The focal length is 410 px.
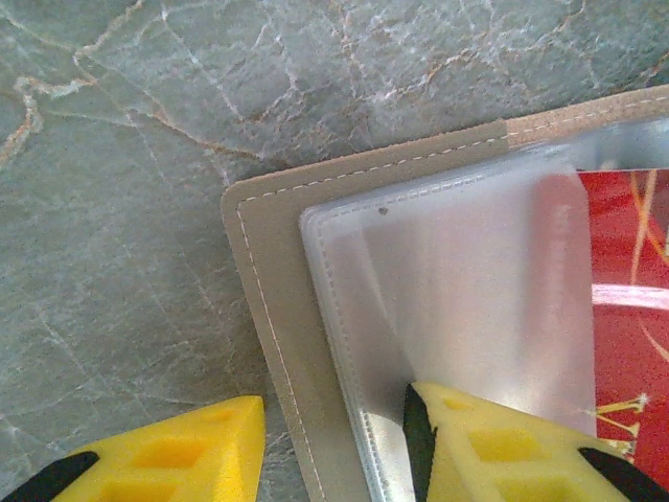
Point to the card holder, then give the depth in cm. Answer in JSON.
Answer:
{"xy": [274, 314], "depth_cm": 9.2}

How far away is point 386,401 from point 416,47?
77mm

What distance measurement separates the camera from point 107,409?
0.096 meters

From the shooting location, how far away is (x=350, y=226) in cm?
8.4

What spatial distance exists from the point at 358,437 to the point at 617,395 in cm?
6.7

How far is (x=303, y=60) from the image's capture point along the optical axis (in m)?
0.080

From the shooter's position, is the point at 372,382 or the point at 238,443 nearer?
the point at 238,443

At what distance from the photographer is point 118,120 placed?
3.12 inches

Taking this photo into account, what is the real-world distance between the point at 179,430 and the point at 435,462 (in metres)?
0.045

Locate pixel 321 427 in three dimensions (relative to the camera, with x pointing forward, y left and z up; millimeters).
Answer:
(101, 2, -43)

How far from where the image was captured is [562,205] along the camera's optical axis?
3.46 inches

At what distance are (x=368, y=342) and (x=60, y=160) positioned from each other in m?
0.074

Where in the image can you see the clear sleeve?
(450, 282)

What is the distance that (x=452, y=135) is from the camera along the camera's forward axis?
0.085 m

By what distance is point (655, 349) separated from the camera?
0.331 feet

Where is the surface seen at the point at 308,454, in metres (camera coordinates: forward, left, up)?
(0.103, 0.005, -0.051)

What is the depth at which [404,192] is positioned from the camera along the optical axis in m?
0.084

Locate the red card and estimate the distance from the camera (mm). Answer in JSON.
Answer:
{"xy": [627, 336], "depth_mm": 99}
